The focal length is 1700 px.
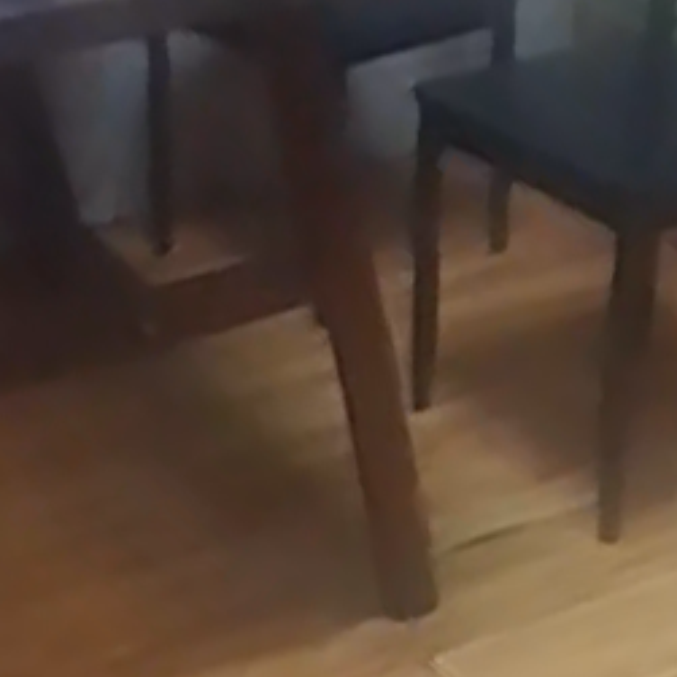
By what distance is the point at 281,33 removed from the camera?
1.516 metres

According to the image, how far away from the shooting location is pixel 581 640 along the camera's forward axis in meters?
1.798

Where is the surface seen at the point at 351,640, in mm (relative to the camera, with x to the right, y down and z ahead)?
(14, 313, 1759)

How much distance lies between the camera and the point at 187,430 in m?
1.940

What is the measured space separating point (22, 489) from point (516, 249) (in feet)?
3.893

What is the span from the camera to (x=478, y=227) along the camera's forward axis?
271.0 centimetres

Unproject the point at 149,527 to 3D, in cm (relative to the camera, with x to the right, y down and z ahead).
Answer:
(-21.6, 21.6, 193.5)

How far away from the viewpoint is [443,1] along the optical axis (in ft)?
5.510

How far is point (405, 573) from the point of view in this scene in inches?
70.95

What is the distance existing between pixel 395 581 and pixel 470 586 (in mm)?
126

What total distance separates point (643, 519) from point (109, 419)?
2.055ft

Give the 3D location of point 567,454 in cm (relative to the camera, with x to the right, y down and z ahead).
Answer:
(30.3, 15.4, 227.7)

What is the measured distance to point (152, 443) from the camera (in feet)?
6.239

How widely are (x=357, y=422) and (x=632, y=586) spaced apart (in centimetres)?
40.4

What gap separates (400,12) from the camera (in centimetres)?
161.8

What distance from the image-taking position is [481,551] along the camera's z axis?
193.9 centimetres

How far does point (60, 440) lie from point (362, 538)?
33.0cm
